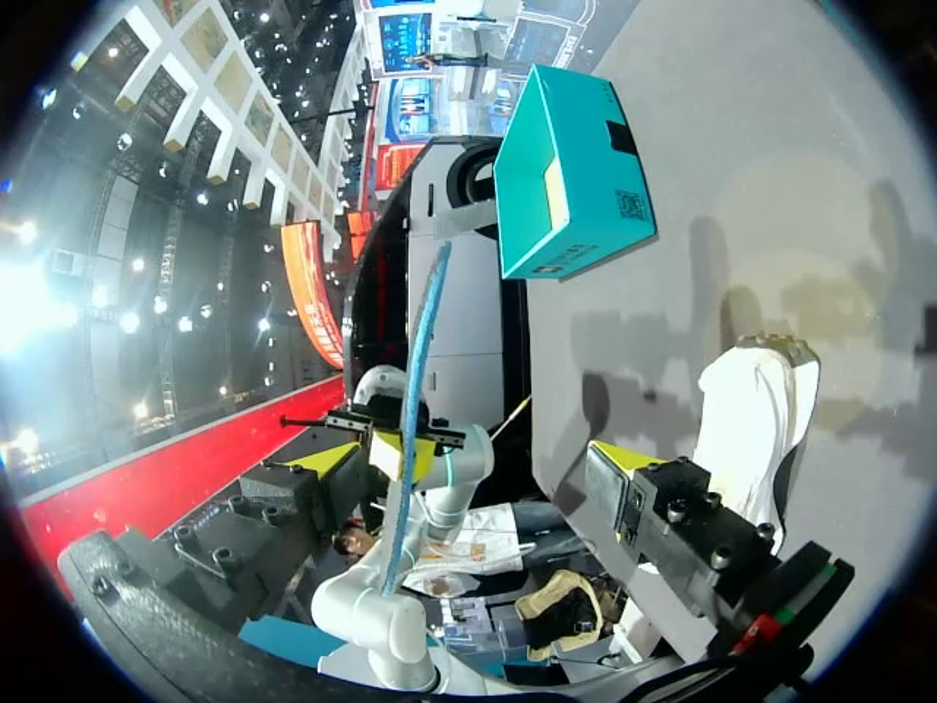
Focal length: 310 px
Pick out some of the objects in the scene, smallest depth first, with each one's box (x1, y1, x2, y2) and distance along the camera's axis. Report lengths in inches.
1. teal cardboard box: [493, 66, 656, 278], 13.2 in
2. white cabinet: [408, 144, 466, 237], 102.4 in
3. white cabinet: [423, 354, 504, 429], 102.7 in
4. white cabinet: [408, 233, 502, 356], 104.3 in
5. blue display screen: [488, 79, 520, 135], 192.7 in
6. blue display screen: [385, 78, 435, 144], 243.6 in
7. orange banner: [281, 221, 343, 369], 243.8 in
8. orange banner: [375, 144, 425, 190], 259.6 in
9. orange banner: [347, 211, 378, 236], 262.0 in

